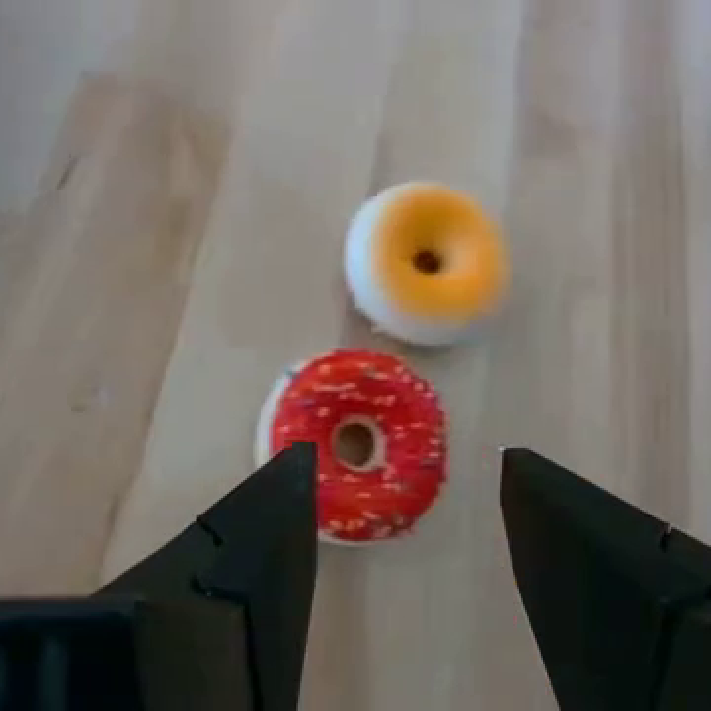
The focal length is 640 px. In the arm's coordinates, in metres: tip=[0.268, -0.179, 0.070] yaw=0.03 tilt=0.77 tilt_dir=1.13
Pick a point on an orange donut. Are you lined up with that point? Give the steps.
Orange donut: pixel (427, 257)
Where the gripper would land if lowered vertically: (293, 511)
Error right in the image ≈ 0.032 m
Error up in the image ≈ 0.072 m
Image right, in the arm's axes = (cos(yaw), sin(yaw)) = (cos(0.03), sin(0.03)) = (1.000, 0.030)
Image up, in the arm's axes = (-sin(yaw), cos(yaw)) = (-0.030, 1.000)
Move = error right × image right + error up × image up = 0.032 × (1.000, 0.030) + 0.072 × (-0.030, 1.000) = (0.030, 0.073) m
Goal = tip + move = (0.268, -0.179) + (0.030, 0.073) = (0.298, -0.106) m
Distance to move = √(0.030² + 0.073²) = 0.079 m
Lined up (within 0.02 m)? 0.079 ≥ 0.02, so no
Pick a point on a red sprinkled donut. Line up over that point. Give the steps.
Red sprinkled donut: pixel (356, 443)
Where the gripper would land if lowered vertically: (293, 511)
Error right in the image ≈ 0.013 m
Error up in the image ≈ 0.017 m
Image right, in the arm's axes = (cos(yaw), sin(yaw)) = (cos(0.03), sin(0.03)) = (1.000, 0.030)
Image up, in the arm's axes = (-sin(yaw), cos(yaw)) = (-0.030, 1.000)
Move = error right × image right + error up × image up = 0.013 × (1.000, 0.030) + 0.017 × (-0.030, 1.000) = (0.012, 0.017) m
Goal = tip + move = (0.268, -0.179) + (0.012, 0.017) = (0.280, -0.162) m
Distance to move = √(0.012² + 0.017²) = 0.021 m
Lined up to begin with (within 0.02 m)? 0.021 ≥ 0.02, so no
